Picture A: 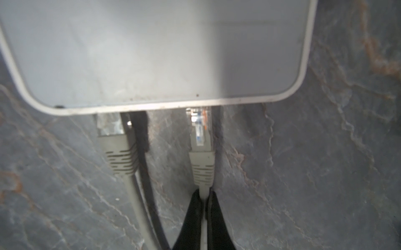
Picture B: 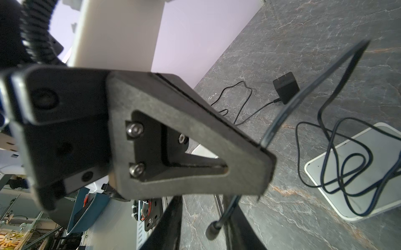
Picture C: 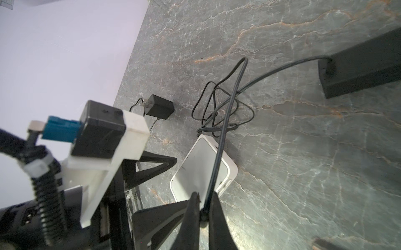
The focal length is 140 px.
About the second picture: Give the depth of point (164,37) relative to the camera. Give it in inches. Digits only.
21.6
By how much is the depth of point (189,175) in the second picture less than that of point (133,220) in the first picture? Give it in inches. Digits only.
1.2
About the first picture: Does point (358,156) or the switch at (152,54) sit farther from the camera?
point (358,156)
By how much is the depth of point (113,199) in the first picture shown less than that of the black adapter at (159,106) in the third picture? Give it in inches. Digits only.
7.3
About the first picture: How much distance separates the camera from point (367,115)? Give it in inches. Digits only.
3.5
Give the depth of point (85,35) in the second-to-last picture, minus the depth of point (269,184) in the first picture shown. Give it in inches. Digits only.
-1.1
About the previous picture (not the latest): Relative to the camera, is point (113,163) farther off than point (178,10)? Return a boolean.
False
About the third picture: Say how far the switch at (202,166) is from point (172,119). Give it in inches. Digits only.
5.4
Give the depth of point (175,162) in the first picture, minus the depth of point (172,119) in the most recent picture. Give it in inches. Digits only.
-8.4
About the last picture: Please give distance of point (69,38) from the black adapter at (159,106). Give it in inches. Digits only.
18.9
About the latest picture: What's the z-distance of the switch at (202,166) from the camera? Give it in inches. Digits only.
7.8
